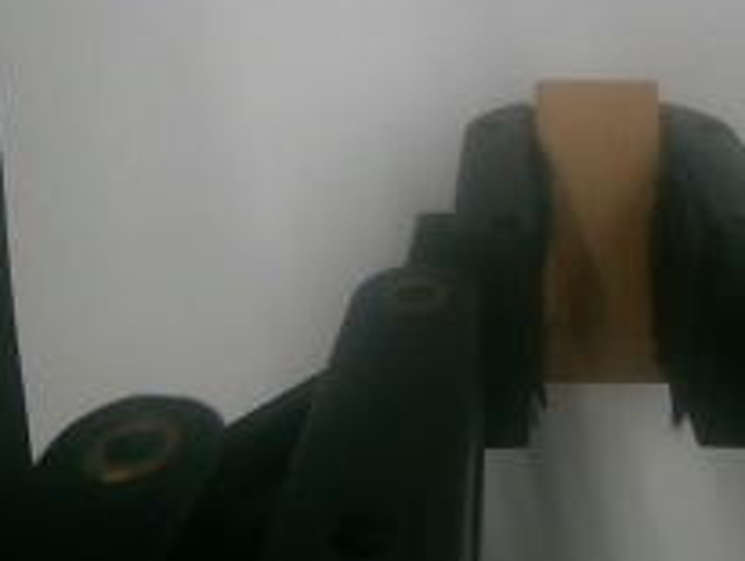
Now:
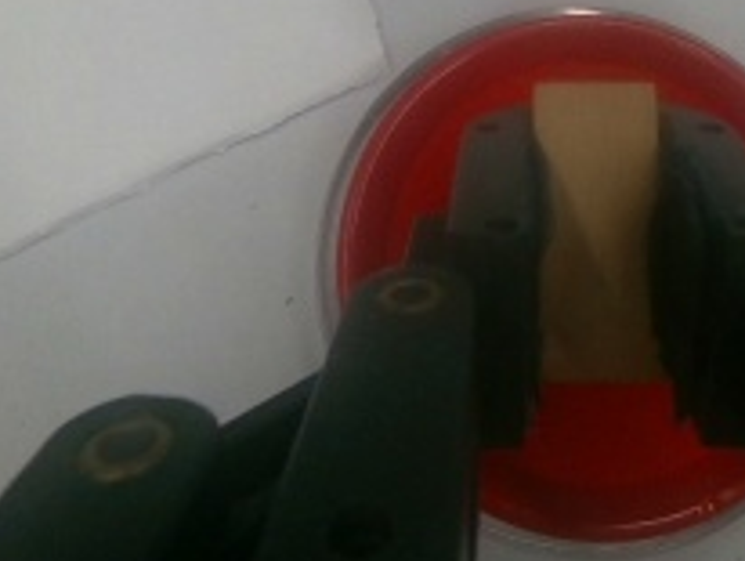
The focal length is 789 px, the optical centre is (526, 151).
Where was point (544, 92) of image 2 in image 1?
moved
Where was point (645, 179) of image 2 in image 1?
moved
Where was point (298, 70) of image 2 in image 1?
out of view
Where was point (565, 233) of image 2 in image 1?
moved
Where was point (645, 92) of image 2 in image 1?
moved
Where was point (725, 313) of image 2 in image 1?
on the gripper
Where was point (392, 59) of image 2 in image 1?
out of view
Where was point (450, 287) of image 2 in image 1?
on the gripper
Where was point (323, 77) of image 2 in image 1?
out of view
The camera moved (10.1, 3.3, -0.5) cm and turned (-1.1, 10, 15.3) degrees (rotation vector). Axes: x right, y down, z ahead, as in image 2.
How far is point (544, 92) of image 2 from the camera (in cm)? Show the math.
Same point in image 1: it moved, so can't triangulate
Depth ≈ 10.0 cm
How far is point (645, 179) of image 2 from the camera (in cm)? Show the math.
Same point in image 1: it moved, so can't triangulate
Depth ≈ 9.6 cm
